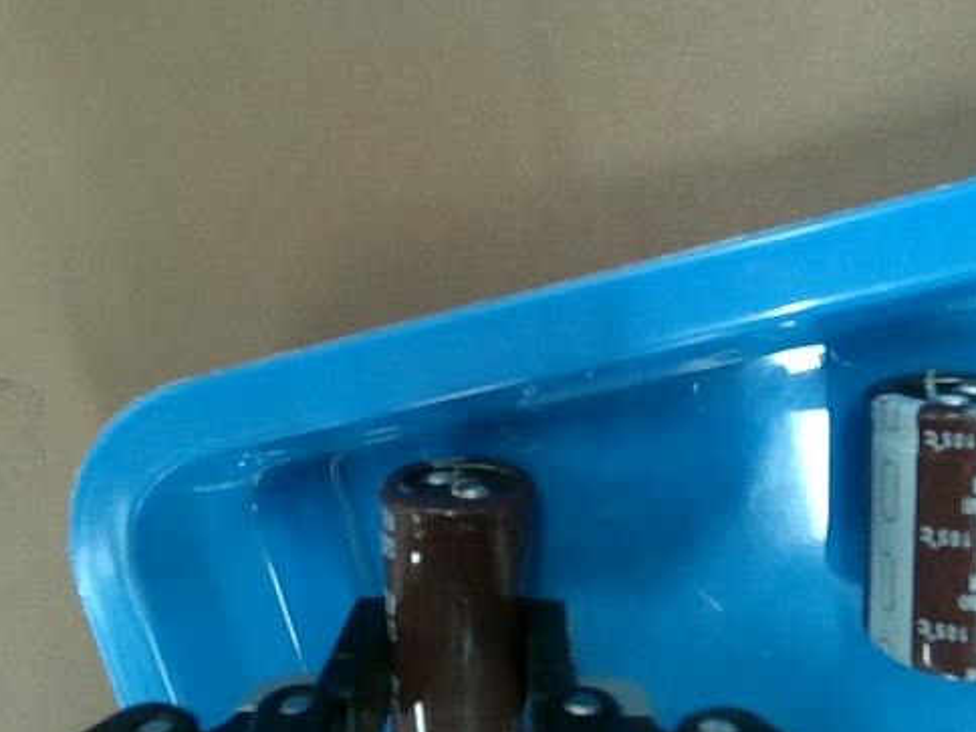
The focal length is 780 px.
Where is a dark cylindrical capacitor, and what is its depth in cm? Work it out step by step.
Position in the image: (968, 448)
Endpoints: (966, 680), (972, 376)
Apparent span = sqrt((972 - 966)^2 + (680 - 376)^2) = 304 px
Physical span ≈ 5.1 cm
Distance from the camera = focal length * physical span / apparent span = 780 * 5.1 / 304 = 13.1 cm
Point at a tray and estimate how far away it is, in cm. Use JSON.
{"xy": [676, 398], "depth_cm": 15.2}
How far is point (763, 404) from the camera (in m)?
0.150
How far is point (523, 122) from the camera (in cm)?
15.1
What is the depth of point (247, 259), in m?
0.166
